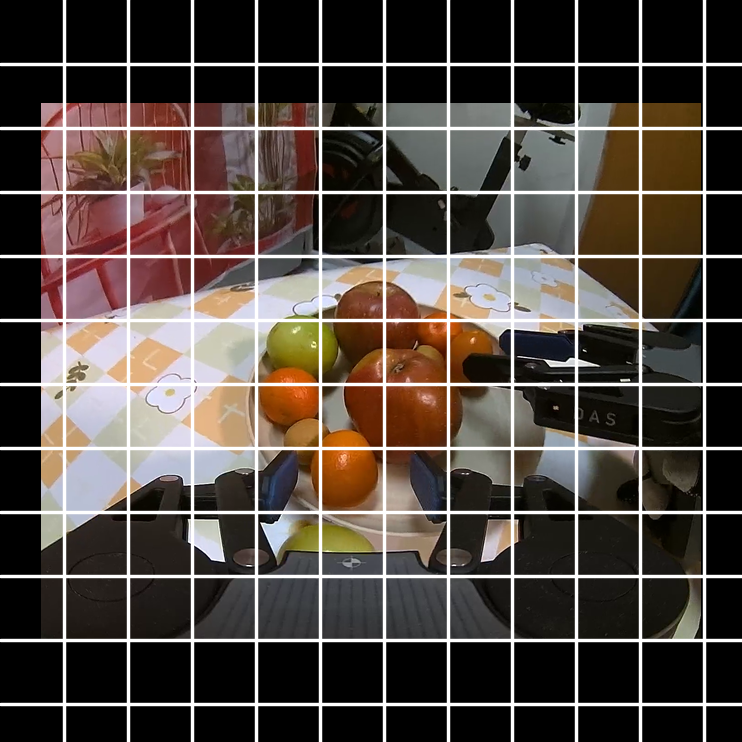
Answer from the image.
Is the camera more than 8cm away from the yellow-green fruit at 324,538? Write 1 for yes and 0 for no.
1

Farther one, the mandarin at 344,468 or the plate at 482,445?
the plate

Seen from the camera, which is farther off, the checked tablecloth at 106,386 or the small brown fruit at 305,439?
the checked tablecloth

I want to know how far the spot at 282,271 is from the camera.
about 117.9cm

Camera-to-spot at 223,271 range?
about 89.9cm

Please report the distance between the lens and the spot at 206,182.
about 70.1cm

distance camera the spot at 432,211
about 107.4cm

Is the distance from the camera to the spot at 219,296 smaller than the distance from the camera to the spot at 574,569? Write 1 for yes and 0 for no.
0

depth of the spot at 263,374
about 22.3cm

